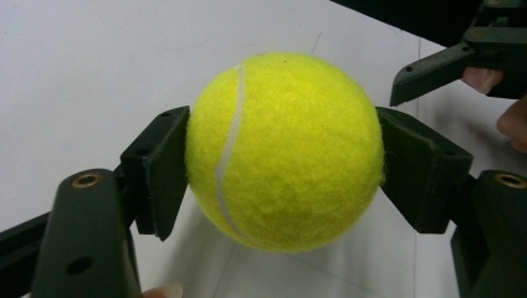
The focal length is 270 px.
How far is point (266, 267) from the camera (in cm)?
12.4
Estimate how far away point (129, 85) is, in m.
0.159
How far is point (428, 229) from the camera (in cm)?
8.2
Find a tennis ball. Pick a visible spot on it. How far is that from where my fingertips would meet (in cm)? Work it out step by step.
Where the fingertips would meet: at (275, 137), depth ~ 10.8 cm
Tennis ball: at (284, 152), depth ~ 7.2 cm
Forward = object depth - fingertip depth = 7.2 - 10.8 = -3.6 cm
Right of the fingertips ~ 0.1 cm
Down from the fingertips ~ 0.5 cm
Distance = sqrt(forward**2 + right**2 + down**2) = sqrt((-3.6)**2 + 0.1**2 + 0.5**2) = 3.6 cm
